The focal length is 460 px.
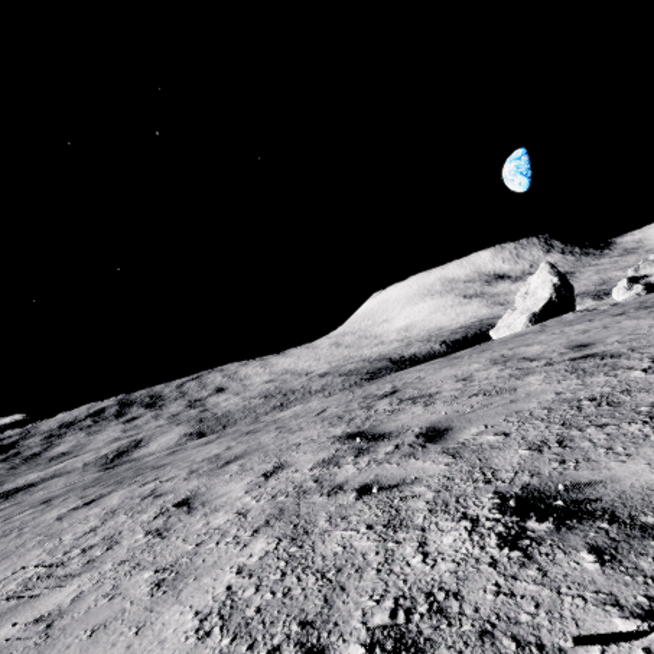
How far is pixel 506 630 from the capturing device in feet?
5.01

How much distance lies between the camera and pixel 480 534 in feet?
7.08

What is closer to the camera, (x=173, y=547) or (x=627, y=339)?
(x=173, y=547)

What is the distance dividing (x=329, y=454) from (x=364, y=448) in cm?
51

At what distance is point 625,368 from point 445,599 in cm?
374

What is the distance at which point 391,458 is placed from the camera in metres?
4.05

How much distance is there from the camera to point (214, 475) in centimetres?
655

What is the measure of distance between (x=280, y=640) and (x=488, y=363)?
27.3 ft

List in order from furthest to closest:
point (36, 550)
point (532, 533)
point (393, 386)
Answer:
point (393, 386)
point (36, 550)
point (532, 533)

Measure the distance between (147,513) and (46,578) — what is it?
52.7 inches

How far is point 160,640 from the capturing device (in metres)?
2.20

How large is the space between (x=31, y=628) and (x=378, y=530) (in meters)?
2.27

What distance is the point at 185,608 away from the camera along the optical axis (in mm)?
2449

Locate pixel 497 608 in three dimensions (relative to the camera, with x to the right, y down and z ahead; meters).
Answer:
(0.58, 0.95, 1.64)

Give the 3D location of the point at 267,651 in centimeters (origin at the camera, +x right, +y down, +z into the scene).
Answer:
(-23, 123, 185)

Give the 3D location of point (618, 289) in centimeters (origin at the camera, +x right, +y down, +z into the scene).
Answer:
(1057, -137, 1670)

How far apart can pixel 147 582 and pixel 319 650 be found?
1764 mm

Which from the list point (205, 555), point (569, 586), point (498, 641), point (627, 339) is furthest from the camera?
point (627, 339)

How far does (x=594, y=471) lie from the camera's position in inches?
94.8

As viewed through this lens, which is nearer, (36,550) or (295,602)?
(295,602)

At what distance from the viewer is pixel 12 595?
12.8ft

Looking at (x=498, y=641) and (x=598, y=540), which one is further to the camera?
(x=598, y=540)

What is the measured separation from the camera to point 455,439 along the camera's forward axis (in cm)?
394
